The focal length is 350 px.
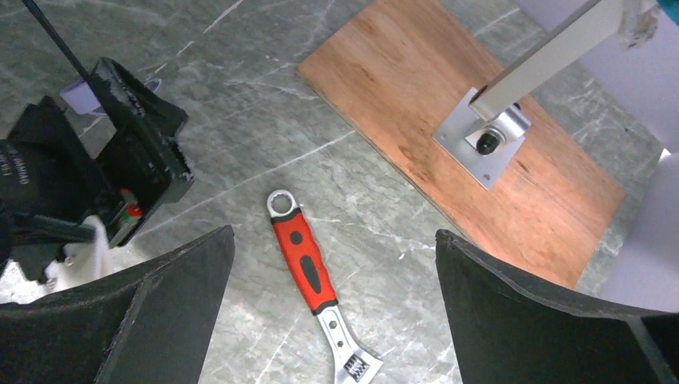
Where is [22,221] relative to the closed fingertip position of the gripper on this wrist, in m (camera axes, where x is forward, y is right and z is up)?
(0.010, -0.143, 0.004)

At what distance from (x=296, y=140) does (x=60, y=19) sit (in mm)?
271

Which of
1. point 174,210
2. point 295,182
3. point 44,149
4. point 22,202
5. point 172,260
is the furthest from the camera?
point 295,182

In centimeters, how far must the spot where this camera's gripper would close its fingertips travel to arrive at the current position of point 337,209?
24.4

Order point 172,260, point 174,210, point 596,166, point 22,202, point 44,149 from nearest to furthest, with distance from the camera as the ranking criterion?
point 172,260 < point 22,202 < point 44,149 < point 174,210 < point 596,166

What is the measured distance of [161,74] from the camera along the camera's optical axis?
0.372 m

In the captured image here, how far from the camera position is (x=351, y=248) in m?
0.389

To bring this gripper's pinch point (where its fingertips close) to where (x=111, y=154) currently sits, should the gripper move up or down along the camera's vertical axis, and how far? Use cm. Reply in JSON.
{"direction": "up", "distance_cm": 4.0}

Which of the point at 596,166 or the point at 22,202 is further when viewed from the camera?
the point at 596,166

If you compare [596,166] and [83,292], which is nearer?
[83,292]

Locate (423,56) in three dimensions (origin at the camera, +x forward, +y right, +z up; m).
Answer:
(0.450, 0.101, 0.174)

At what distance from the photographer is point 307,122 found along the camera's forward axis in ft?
1.327

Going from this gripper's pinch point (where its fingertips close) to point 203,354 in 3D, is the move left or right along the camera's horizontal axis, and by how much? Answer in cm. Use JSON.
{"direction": "left", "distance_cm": 4.3}

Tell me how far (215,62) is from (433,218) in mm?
311

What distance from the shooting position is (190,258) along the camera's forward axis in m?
0.108

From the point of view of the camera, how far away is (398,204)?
0.414 meters

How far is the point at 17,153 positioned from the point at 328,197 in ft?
0.876

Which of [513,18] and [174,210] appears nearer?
[174,210]

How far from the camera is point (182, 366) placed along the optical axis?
4.06 inches

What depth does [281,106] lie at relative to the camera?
1.314 ft

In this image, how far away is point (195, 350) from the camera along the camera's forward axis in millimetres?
111

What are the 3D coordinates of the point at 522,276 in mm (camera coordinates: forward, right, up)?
(91, 47, -23)

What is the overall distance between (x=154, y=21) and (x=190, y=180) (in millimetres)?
290

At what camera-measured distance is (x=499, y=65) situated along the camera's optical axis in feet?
1.587

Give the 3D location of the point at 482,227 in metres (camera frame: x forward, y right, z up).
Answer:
(0.428, 0.169, -0.046)

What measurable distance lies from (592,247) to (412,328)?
0.914ft

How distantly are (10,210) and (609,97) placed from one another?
2.315ft
